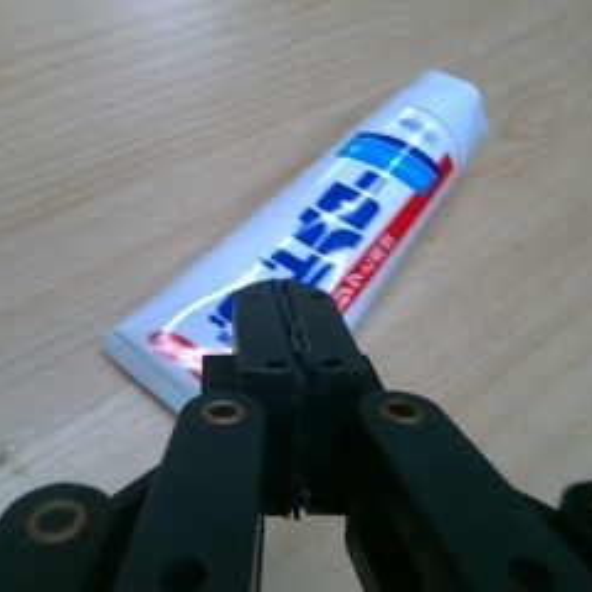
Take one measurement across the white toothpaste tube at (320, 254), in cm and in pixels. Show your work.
Real size ≈ 5.1 cm
Edges: (273, 198), (365, 309)
Apparent size = √((365 - 273)² + (309 - 198)²) = 144 px
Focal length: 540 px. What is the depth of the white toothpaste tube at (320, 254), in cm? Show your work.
Distance from the camera = focal length · real size / apparent size = 540 · 5.1 / 144 = 19.1 cm
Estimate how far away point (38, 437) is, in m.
0.154
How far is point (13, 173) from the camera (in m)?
0.194
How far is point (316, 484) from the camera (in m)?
0.079
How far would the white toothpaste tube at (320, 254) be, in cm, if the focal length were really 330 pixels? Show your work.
Distance from the camera = focal length · real size / apparent size = 330 · 5.1 / 144 = 11.7 cm
